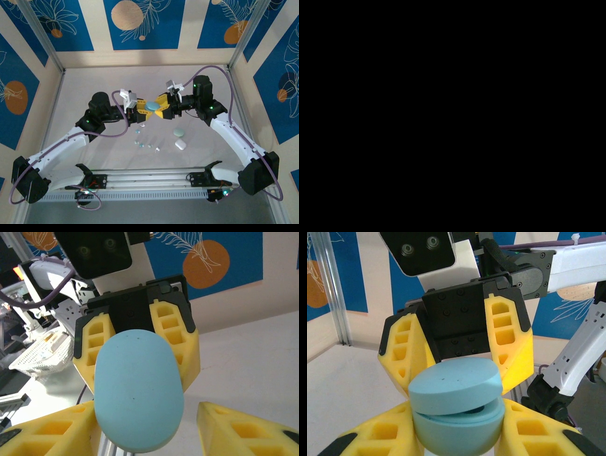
checking depth order, the spot at [466, 341] or the lid at [455, 383] nearer the camera?
Answer:
the lid at [455, 383]
Of the spot at [570, 258] and the spot at [596, 393], which lies nearer to the camera?
Answer:
the spot at [570, 258]
Relative to the camera, is the spot at [416, 324] farther off than the spot at [323, 431]? (Y/N)
Answer:
N
Does the gap between the lens and the spot at [314, 307] exceed 30 cm? (Y/N)
Answer:
Y
does the camera sit more than 30 cm from the spot at [568, 314]
(Y/N)
Answer:
Y
Give an estimate of the distance between the spot at [568, 314] and the spot at [314, 307]. Use centimeters.
Answer:
approx. 90.8 cm
